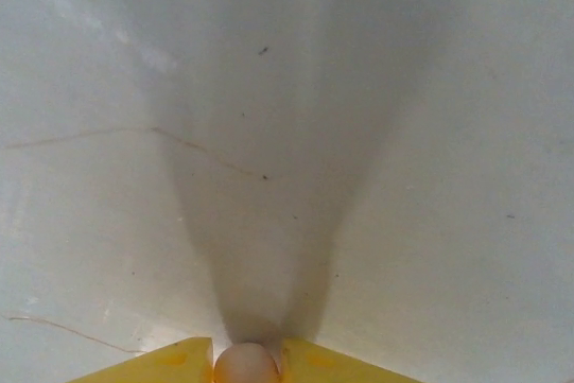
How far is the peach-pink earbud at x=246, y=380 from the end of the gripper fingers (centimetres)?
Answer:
Approximately 0.6 cm
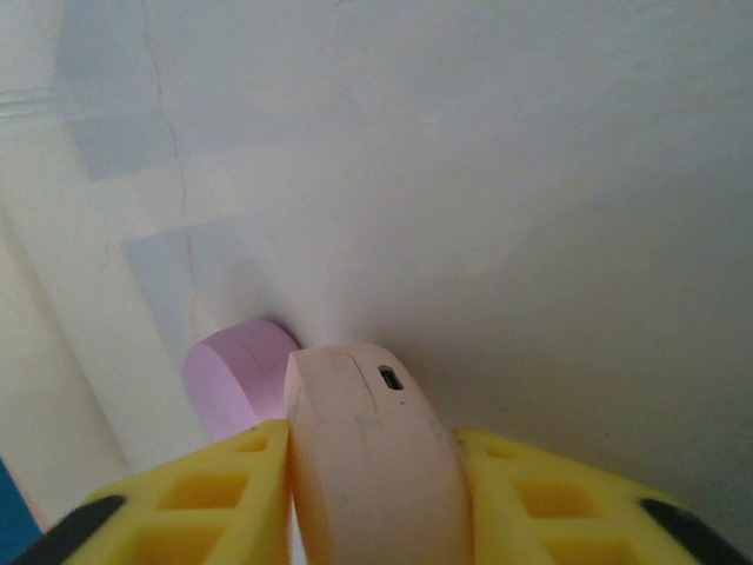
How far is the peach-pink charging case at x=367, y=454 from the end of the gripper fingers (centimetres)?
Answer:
Approximately 2.4 cm
